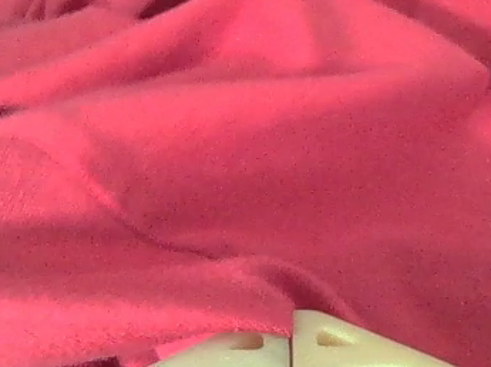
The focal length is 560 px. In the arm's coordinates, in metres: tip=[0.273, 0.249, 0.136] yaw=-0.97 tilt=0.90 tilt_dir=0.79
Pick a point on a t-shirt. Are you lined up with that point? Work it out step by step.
T-shirt: at (322, 114)
Spot straight below the gripper: (361, 363)
Gap right in the picture ≈ 0.003 m
Gap up in the picture ≈ 0.055 m
Picture right, in the arm's axes = (cos(yaw), sin(yaw)) = (cos(-0.97), sin(-0.97)) = (0.565, -0.825)
Picture up, in the arm's axes = (-sin(yaw), cos(yaw)) = (0.825, 0.565)
Move = gap right × picture right + gap up × picture up = 0.003 × (0.565, -0.825) + 0.055 × (0.825, 0.565) = (0.047, 0.029) m
New position = tip + move = (0.273, 0.249) + (0.047, 0.029) = (0.320, 0.278) m
Distance to move = √(0.047² + 0.029²) = 0.055 m
Lined up (within 0.02 m)? 0.055 ≥ 0.02, so no
